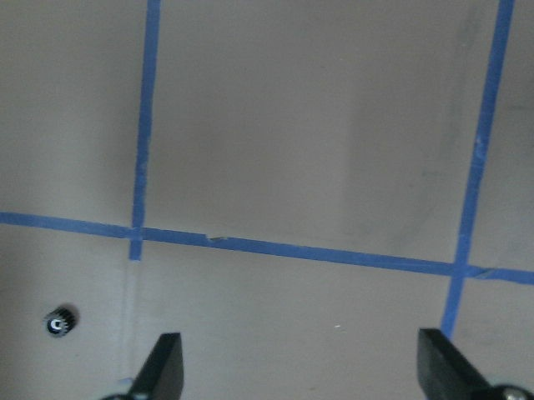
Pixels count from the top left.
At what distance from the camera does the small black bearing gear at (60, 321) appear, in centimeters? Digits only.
31.0
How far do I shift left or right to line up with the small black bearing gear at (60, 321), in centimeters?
left by 18.1
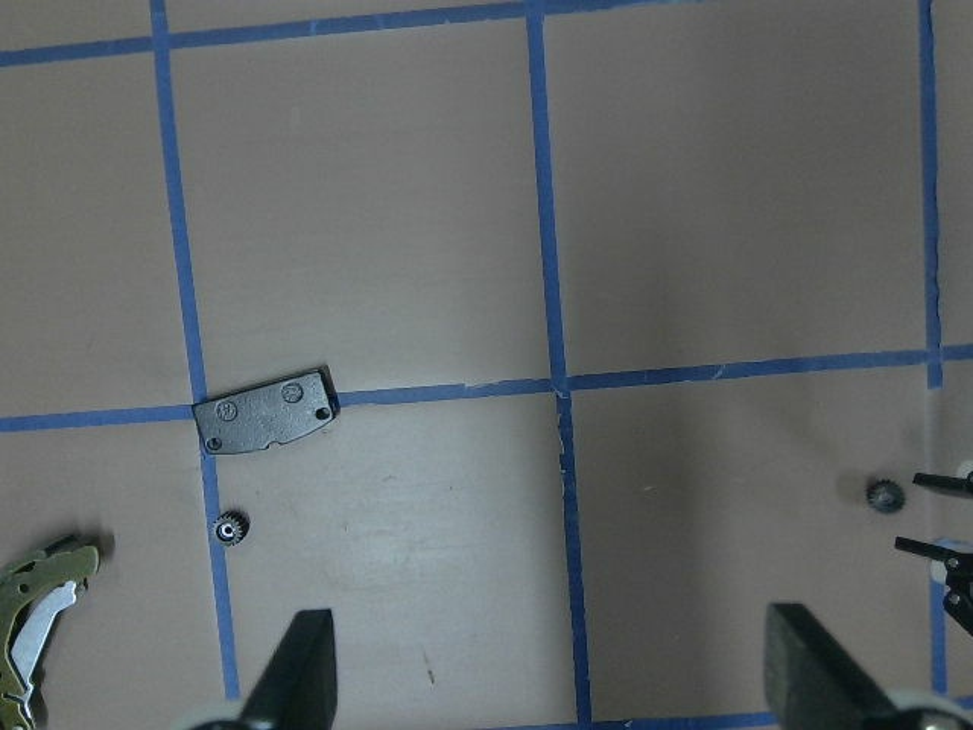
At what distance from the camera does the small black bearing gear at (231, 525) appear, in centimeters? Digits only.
46.3
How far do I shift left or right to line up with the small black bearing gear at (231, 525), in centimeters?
left by 18.3
